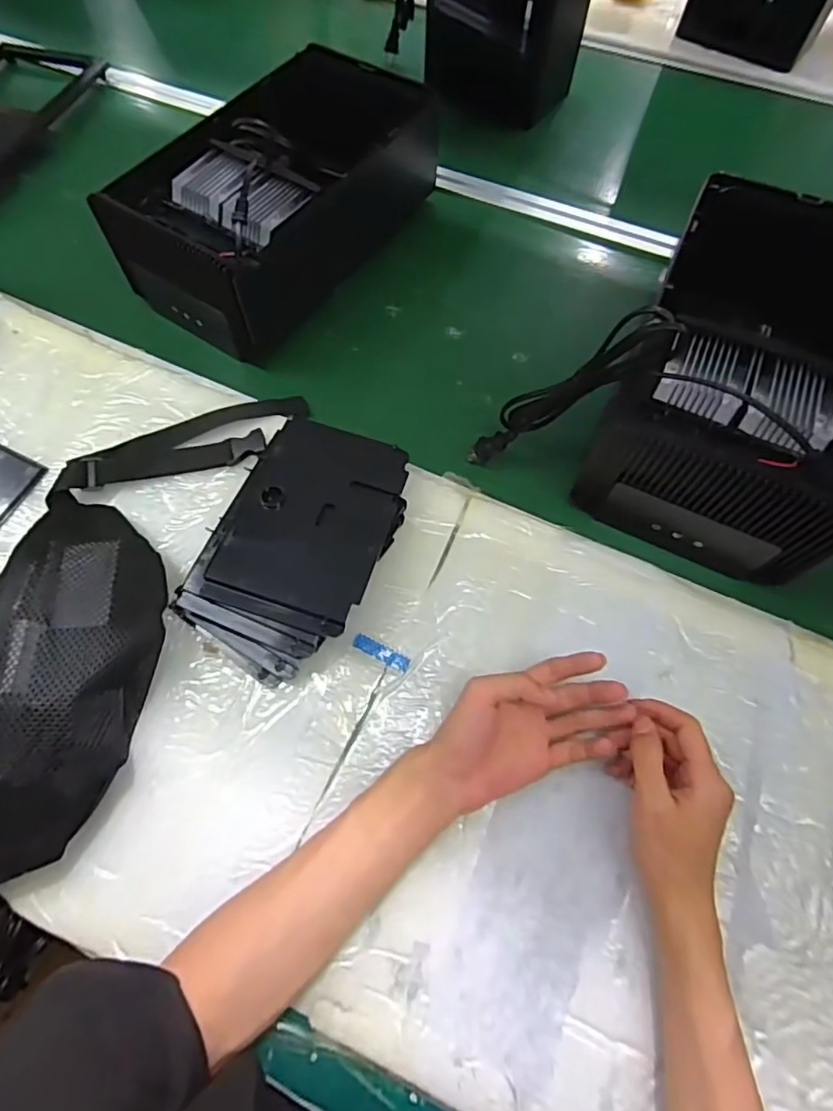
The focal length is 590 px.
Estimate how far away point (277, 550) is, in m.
0.475
